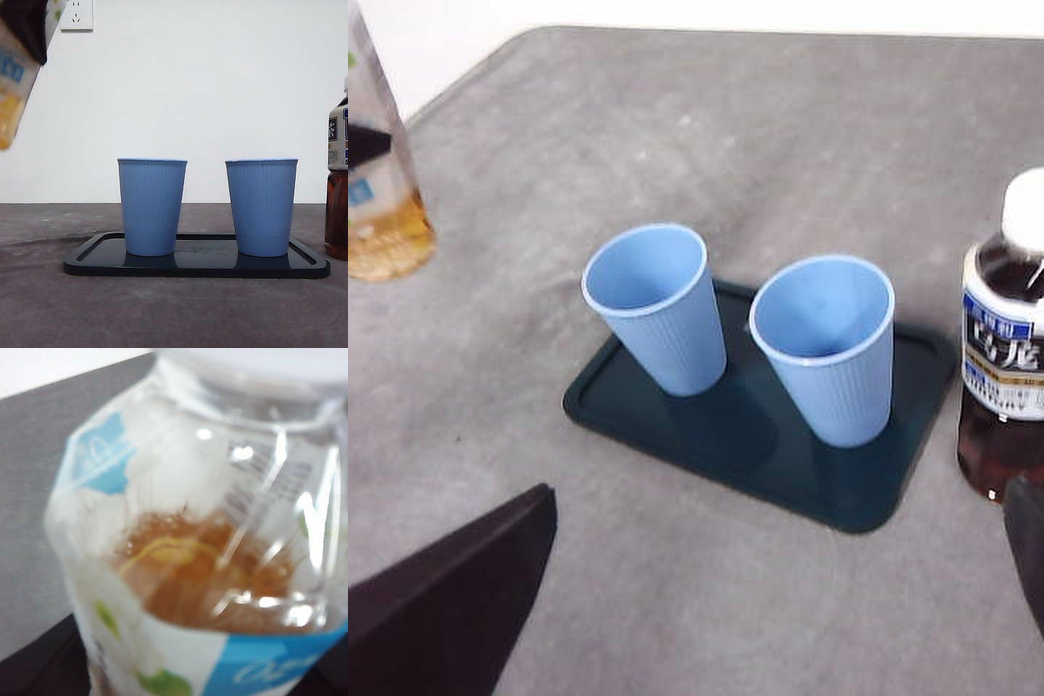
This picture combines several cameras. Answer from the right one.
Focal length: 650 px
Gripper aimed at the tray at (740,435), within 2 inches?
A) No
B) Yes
A
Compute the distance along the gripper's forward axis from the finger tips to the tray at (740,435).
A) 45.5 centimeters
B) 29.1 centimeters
B
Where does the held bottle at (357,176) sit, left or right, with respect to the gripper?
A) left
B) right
A
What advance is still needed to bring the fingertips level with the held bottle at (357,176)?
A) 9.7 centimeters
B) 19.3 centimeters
B
